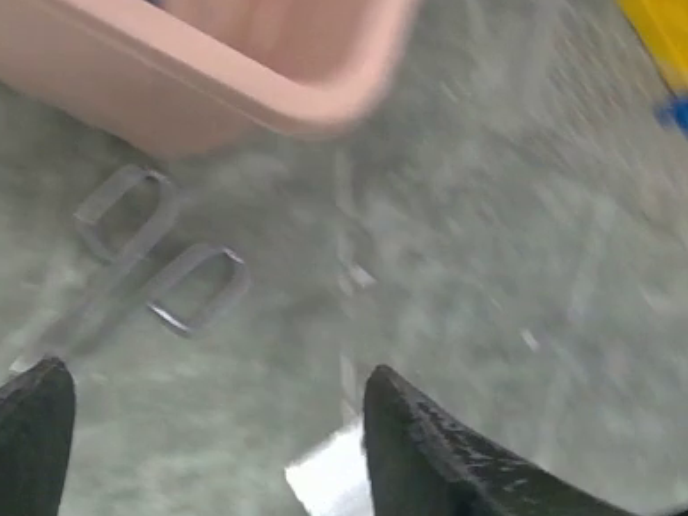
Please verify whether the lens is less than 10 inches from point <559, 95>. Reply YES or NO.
NO

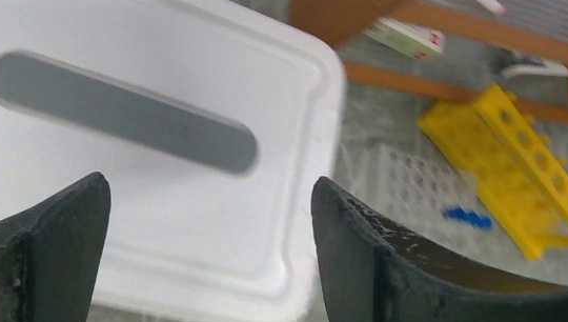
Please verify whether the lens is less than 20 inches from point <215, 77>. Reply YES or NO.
YES

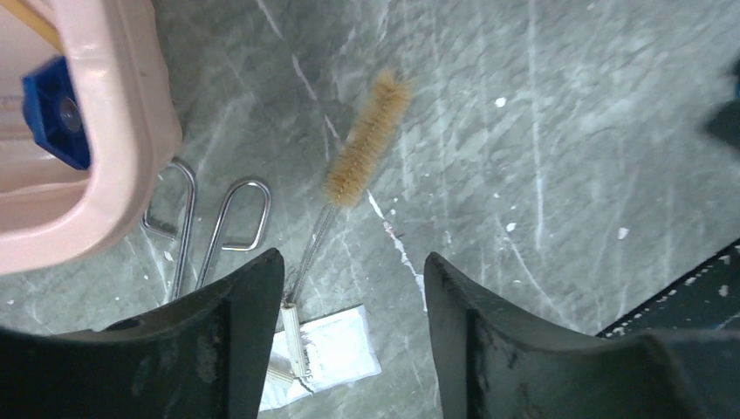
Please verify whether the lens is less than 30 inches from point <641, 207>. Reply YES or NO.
YES

